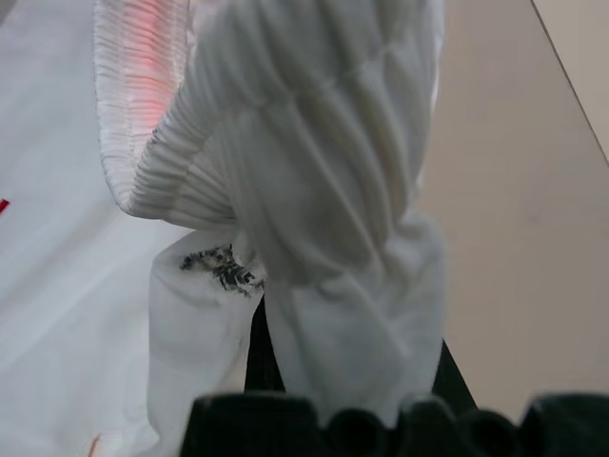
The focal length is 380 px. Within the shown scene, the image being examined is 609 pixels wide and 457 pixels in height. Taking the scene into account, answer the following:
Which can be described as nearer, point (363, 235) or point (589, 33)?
point (363, 235)

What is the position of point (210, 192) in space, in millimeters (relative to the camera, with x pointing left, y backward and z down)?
(24, -98, -9)

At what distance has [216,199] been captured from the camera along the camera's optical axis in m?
0.099

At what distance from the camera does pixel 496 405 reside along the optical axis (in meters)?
0.224

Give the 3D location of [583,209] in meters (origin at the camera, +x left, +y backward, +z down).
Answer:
(-0.189, -0.251, -0.012)

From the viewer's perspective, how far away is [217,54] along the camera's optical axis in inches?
3.22

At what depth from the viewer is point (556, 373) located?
235mm

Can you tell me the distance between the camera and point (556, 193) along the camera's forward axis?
248mm

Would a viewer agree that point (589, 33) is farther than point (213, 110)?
Yes

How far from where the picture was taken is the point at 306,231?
8.8 centimetres

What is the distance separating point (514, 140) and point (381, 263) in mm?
205

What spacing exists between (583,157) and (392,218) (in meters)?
0.238

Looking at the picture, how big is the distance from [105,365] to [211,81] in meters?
0.160

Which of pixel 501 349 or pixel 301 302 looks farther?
pixel 501 349

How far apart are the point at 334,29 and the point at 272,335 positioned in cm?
6.5

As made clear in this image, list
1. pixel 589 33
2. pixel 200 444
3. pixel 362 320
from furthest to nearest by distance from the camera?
pixel 589 33, pixel 362 320, pixel 200 444

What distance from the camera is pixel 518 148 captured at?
0.800 feet

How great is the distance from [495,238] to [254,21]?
0.211 meters

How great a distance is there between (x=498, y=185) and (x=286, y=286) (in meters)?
0.200

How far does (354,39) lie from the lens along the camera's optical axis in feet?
0.255

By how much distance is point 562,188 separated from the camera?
24.9cm

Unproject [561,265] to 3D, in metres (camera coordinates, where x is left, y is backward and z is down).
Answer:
(-0.169, -0.244, 0.025)

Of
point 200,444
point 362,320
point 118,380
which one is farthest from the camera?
point 118,380
